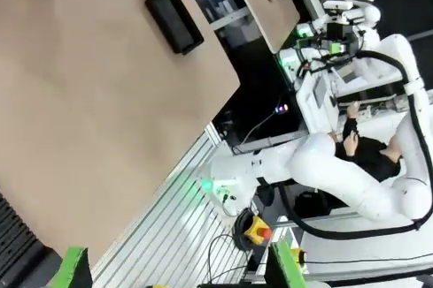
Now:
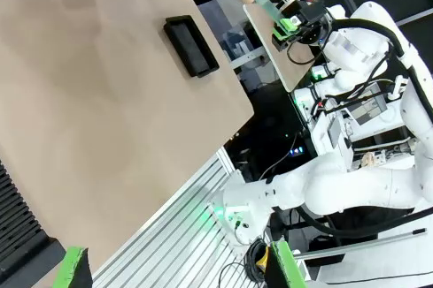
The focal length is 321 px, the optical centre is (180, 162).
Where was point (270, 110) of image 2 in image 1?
[255, 68]
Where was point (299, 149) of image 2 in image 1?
[284, 107]
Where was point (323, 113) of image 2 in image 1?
[309, 72]
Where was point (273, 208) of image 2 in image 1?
[259, 179]
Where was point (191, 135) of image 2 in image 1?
[177, 116]
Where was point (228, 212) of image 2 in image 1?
[216, 185]
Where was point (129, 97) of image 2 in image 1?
[112, 84]
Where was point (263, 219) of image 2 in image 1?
[250, 190]
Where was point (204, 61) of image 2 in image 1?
[188, 35]
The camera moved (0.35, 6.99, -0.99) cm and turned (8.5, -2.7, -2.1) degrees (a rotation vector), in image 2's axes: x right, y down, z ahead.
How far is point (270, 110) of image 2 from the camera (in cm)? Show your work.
Same point in image 1: (255, 68)
Lens distortion: too large to triangulate
Depth by eye ≈ 204.6 cm
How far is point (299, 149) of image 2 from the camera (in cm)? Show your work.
Same point in image 1: (284, 107)
Lens distortion: too large to triangulate
Depth by eye ≈ 273.6 cm
